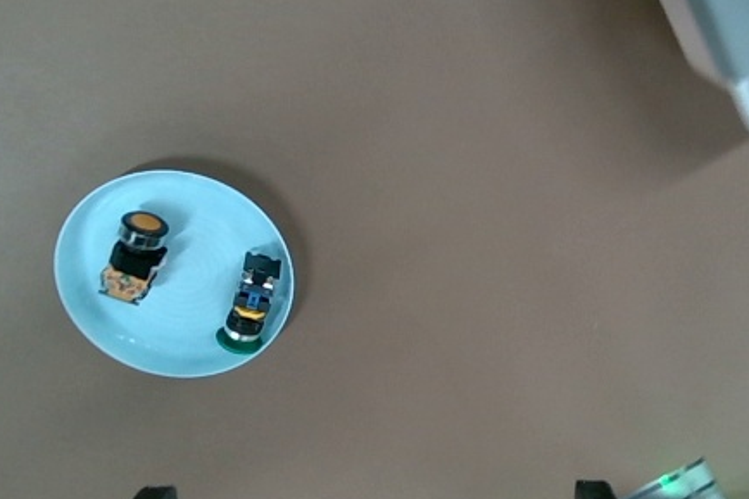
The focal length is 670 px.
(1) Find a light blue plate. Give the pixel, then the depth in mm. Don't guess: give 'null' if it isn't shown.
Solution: (187, 208), 527 mm
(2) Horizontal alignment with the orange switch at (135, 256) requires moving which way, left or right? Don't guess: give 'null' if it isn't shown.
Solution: left
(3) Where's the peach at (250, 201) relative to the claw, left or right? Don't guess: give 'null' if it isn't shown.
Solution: null
